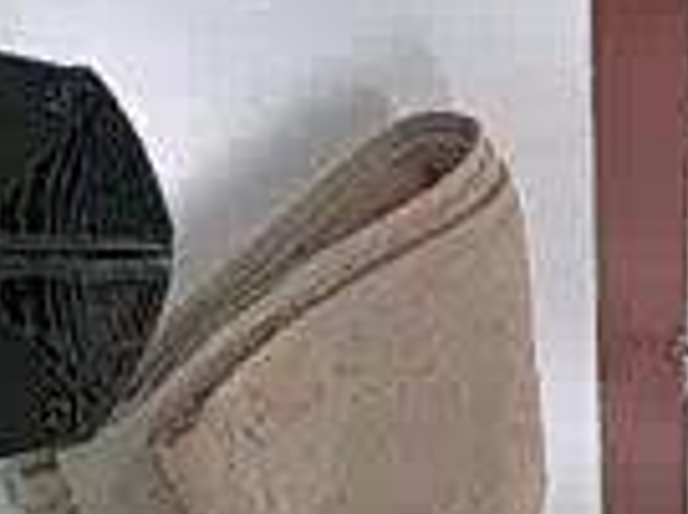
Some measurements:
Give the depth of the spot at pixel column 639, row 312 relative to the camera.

3.168 meters

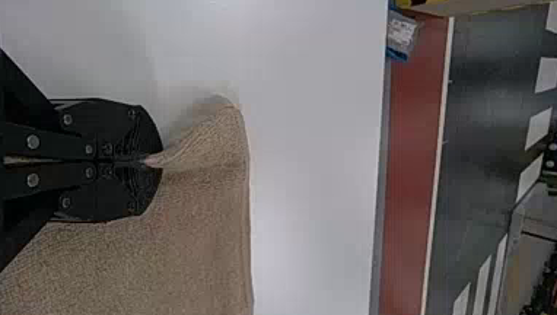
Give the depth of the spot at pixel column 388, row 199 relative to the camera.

2.245 meters

